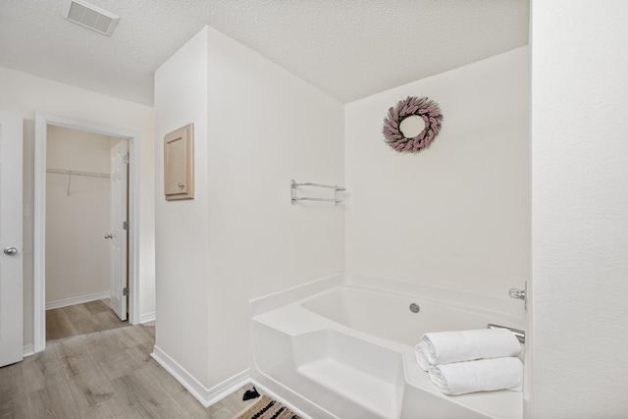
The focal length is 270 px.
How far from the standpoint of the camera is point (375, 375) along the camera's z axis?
143 centimetres

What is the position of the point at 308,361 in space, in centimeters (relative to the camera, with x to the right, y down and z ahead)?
(-3, 89, 158)

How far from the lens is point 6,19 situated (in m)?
1.53

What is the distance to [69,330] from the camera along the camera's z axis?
2.58 meters

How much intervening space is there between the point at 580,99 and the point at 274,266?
5.86ft

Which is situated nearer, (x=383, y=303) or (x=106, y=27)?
(x=106, y=27)

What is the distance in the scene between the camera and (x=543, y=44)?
738 mm

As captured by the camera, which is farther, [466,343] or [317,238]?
[317,238]

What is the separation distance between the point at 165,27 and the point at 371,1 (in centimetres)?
121

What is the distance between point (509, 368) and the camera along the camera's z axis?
1152 mm

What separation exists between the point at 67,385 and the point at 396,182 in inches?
110

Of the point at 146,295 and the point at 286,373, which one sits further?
the point at 146,295

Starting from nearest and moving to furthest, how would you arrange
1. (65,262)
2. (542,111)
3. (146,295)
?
(542,111) → (146,295) → (65,262)

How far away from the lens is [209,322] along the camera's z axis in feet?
5.26

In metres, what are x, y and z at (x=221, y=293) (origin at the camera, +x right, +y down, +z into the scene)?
(-0.58, 0.52, 1.67)

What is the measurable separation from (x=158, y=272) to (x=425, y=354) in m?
1.89

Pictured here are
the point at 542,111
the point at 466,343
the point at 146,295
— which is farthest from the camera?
the point at 146,295

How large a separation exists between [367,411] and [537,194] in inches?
45.5

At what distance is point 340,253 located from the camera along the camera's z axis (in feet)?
8.75

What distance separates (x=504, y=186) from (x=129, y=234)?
11.2ft

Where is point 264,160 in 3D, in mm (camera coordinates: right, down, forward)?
(-358, -355, 1941)

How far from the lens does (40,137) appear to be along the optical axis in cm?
217

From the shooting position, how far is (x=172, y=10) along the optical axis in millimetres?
1471
